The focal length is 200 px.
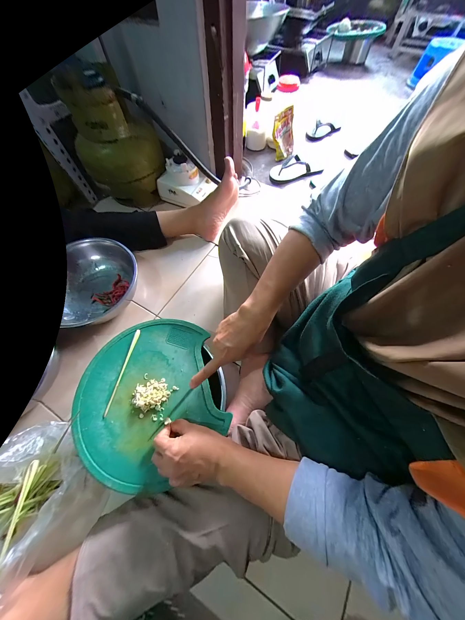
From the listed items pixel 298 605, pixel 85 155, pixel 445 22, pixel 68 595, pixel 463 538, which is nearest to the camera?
pixel 463 538

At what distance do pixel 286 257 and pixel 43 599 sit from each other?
23.01 inches

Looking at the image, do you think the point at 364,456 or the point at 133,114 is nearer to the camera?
the point at 364,456

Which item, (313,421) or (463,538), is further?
(313,421)

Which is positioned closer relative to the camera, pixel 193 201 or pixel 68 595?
pixel 68 595

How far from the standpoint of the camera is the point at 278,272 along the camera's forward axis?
301 millimetres

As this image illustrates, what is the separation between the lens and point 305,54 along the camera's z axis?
1063 mm

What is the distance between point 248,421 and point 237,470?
91 millimetres

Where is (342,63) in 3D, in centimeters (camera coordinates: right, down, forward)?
(68.1, -152.8, 121.5)

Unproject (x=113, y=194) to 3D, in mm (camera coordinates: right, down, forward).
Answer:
(-414, -401, 681)

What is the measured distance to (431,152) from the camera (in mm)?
137

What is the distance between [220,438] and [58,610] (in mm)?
294

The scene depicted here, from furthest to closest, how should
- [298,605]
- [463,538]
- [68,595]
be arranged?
[298,605] > [68,595] > [463,538]

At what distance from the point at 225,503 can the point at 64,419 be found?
396 mm

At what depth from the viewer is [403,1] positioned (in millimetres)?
1078

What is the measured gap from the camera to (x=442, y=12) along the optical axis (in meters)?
1.086

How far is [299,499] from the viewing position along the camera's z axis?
23.1 cm

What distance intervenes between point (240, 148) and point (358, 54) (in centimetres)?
129.3

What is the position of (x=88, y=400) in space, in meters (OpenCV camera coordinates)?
(-0.267, 0.168, 0.363)

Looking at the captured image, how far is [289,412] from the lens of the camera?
0.313 metres

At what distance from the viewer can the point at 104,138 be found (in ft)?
1.827

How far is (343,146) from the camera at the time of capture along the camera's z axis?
1040 millimetres

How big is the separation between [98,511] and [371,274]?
0.577 metres
